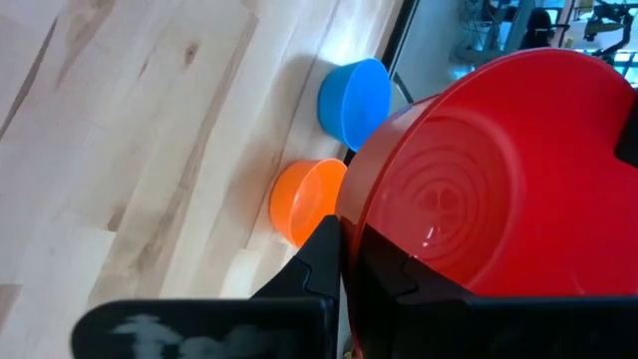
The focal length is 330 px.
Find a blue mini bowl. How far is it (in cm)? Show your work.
Location: (353, 108)
Edge pixels: (326, 131), (383, 66)
Apparent size = sqrt((383 - 326)^2 + (131 - 66)^2) = 86 px
Physical size ≈ 11.5 cm
Depth = focal length * physical size / apparent size = 330 * 11.5 / 86 = 44.1 cm
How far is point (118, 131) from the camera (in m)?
0.239
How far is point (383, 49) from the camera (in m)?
0.504
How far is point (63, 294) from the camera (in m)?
0.235
